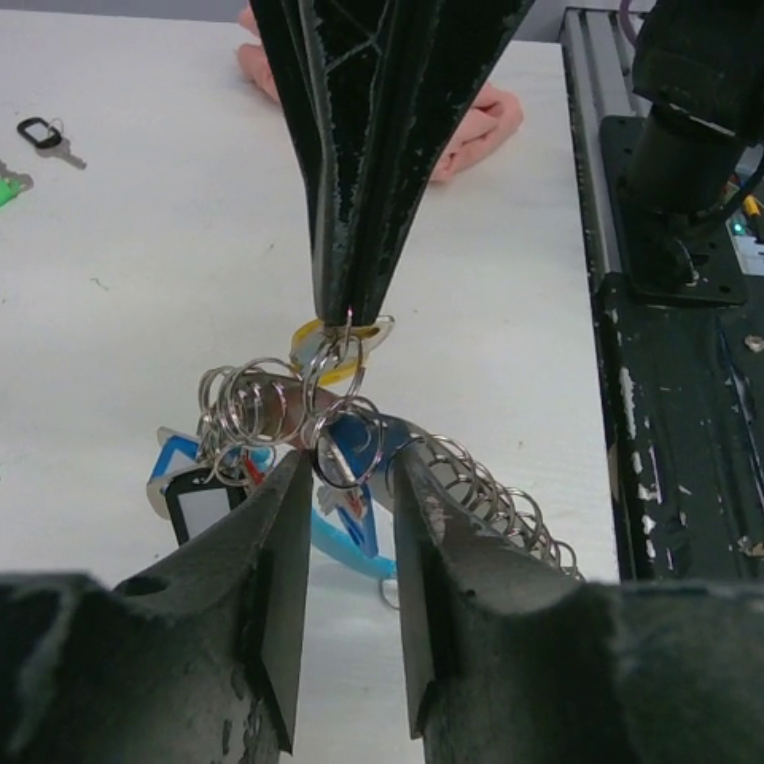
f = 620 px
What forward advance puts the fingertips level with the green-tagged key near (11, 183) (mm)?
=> about 317 mm
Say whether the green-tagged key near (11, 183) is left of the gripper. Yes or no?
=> yes
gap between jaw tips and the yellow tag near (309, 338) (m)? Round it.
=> about 0.03 m
